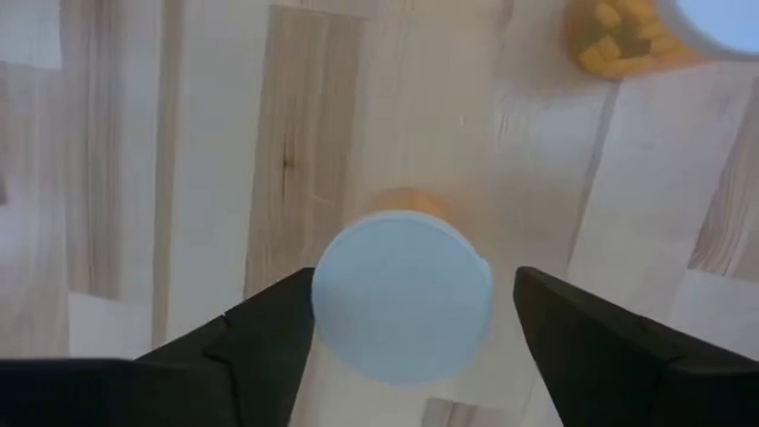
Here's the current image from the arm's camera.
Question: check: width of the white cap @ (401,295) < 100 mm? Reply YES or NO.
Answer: YES

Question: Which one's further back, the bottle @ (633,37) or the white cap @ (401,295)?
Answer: bottle

